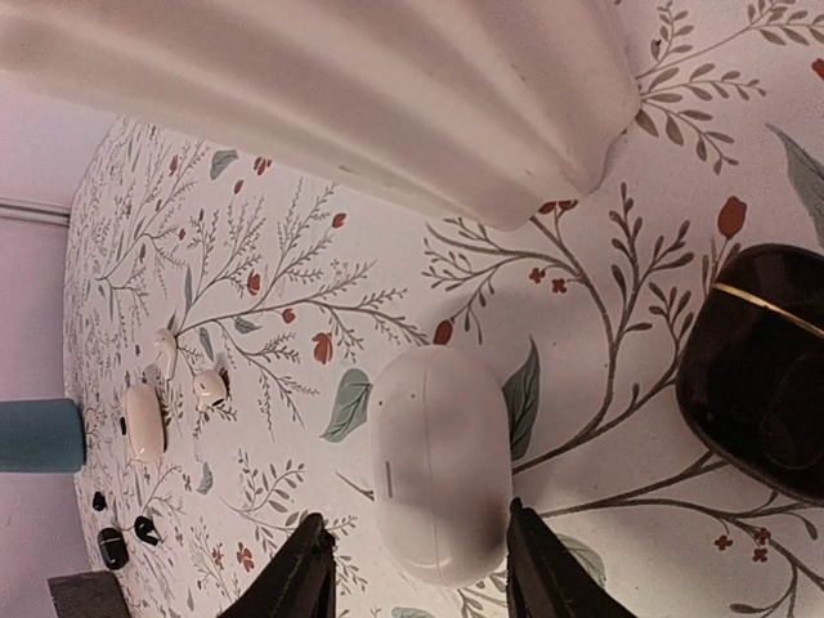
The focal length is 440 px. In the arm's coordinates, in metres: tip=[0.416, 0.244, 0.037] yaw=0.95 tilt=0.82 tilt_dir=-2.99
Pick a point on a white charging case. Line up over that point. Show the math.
White charging case: pixel (439, 424)
Going straight down, the gripper lands at: (423, 529)
Offset right in the image ≈ 0.004 m
Offset up in the image ≈ 0.026 m
Image right, in the arm's axes = (cos(yaw), sin(yaw)) = (cos(0.95), sin(0.95)) = (0.582, 0.813)
Image up, in the arm's axes = (-sin(yaw), cos(yaw)) = (-0.813, 0.582)
Move = offset right * image right + offset up * image up = 0.004 * (0.582, 0.813) + 0.026 * (-0.813, 0.582) = (-0.019, 0.018) m
Goal = tip + move = (0.416, 0.244) + (-0.019, 0.018) = (0.397, 0.262) m
Distance to move = sqrt((-0.019)^2 + 0.018^2) = 0.026 m
Lined up before moving (within 0.02 m)? 0.026 >= 0.02, so no
